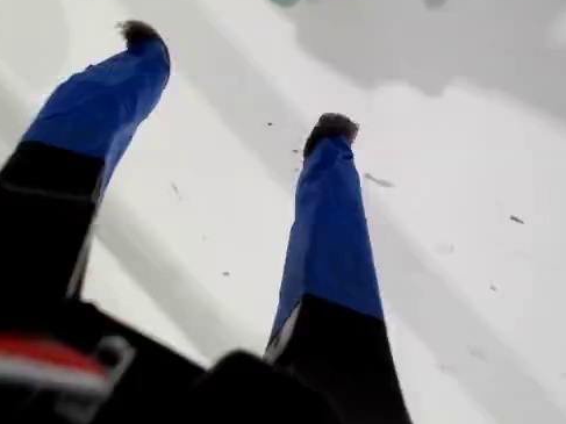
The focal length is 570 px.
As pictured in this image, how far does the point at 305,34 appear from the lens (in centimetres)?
19.2

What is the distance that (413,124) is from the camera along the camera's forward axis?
0.186 metres

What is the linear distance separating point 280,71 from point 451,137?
6.8cm

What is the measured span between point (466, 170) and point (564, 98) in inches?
1.59

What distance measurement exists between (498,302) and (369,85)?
0.093 metres

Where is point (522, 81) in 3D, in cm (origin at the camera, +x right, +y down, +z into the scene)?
(6.7, -3.6, 15.5)

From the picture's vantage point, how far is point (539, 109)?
157mm

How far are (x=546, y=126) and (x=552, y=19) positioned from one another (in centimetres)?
3.1

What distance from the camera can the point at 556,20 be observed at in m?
0.141

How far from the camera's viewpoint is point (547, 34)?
144mm

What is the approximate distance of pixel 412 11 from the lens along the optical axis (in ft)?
0.536

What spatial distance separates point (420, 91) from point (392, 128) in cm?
1.9

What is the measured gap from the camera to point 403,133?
0.190 m

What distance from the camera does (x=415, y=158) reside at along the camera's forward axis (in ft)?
0.636

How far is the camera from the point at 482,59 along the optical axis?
0.159 m

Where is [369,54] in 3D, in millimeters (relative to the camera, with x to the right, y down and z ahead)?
(28, -51, 181)

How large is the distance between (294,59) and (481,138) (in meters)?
0.071

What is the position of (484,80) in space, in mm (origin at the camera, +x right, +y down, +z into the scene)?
(58, -38, 162)
